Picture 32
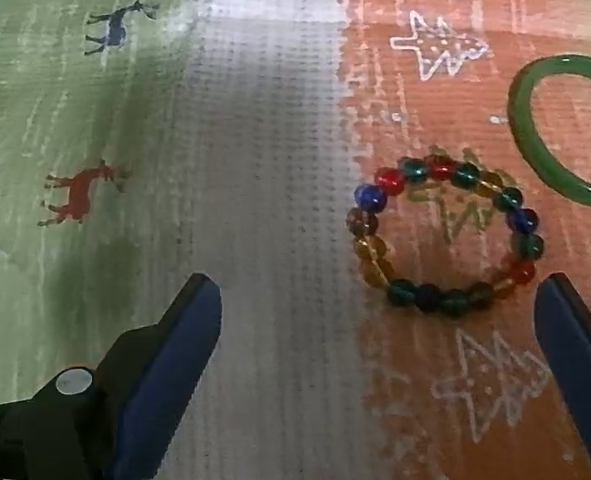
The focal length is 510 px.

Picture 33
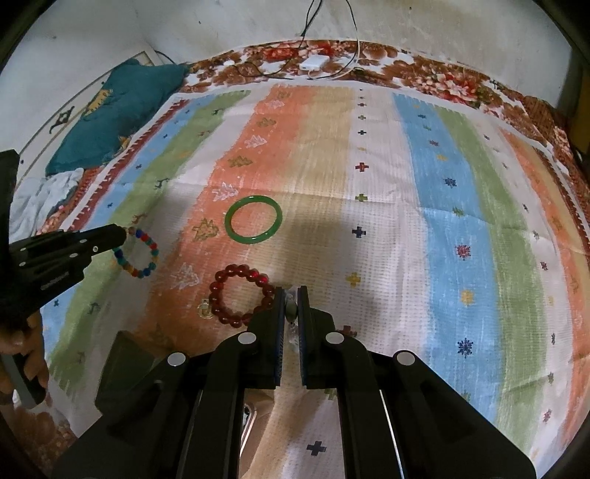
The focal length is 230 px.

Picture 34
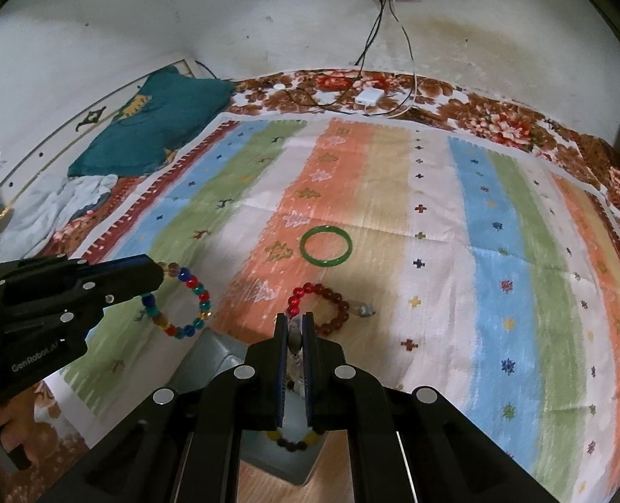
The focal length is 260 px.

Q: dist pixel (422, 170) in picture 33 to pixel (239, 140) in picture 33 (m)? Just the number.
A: 0.325
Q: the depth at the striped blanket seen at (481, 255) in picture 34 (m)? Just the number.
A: 0.325
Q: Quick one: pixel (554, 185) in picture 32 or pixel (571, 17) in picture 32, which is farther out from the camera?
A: pixel (571, 17) in picture 32
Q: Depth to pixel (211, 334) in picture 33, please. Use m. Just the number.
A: 0.209
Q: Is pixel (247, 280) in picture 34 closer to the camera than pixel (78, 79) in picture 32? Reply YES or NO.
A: NO
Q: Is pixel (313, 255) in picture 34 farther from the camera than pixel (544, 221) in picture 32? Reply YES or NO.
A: YES
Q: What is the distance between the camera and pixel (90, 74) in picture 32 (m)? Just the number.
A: 0.198
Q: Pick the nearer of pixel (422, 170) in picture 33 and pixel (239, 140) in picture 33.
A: pixel (422, 170) in picture 33
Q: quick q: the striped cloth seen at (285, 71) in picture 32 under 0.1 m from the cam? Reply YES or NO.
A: NO
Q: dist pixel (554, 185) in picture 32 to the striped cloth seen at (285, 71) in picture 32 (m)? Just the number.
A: 0.115
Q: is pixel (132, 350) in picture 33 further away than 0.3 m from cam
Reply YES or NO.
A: NO
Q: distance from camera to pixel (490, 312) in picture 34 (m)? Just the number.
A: 0.267
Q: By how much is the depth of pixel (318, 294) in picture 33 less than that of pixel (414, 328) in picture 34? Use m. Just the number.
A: 0.048
